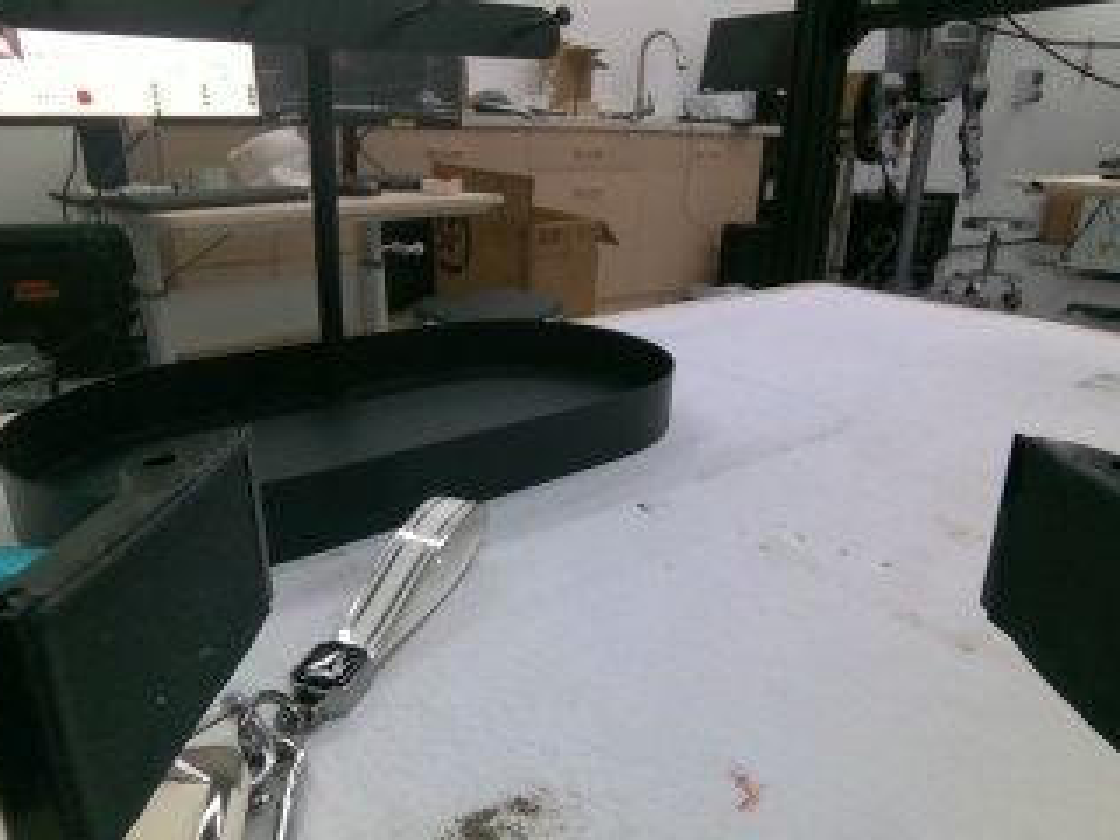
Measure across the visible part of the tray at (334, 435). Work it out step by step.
True span: about 26.0 cm
Edge pixels: (3, 496), (671, 396)
Span in the image = sqrt((671 - 3)^2 + (496 - 396)^2) = 675 px
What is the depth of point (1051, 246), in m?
4.672
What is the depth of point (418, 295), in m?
2.463
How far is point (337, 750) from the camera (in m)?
0.176
